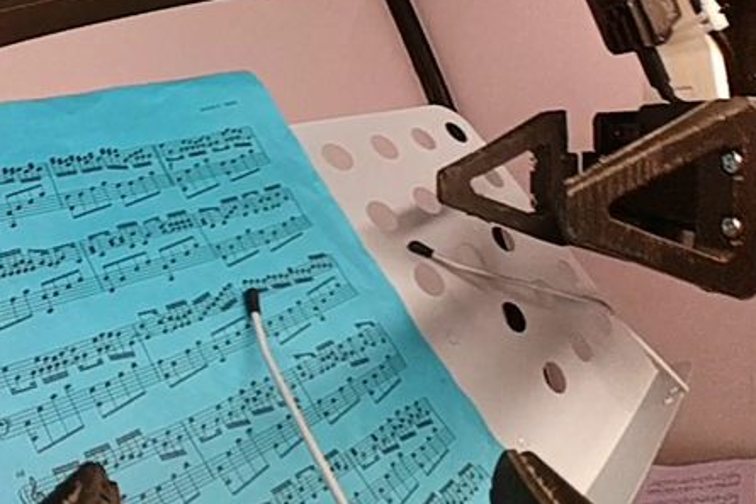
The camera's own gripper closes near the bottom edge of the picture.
Question: What left-right shift would put the TCP in line with the blue page near (67, 246) in millimetres?
Answer: Around 93 mm to the left.

Question: How far forward of the tool tip is the blue page near (67, 246), along the tool axis in millimetres?
Answer: 124 mm in the pointing direction.

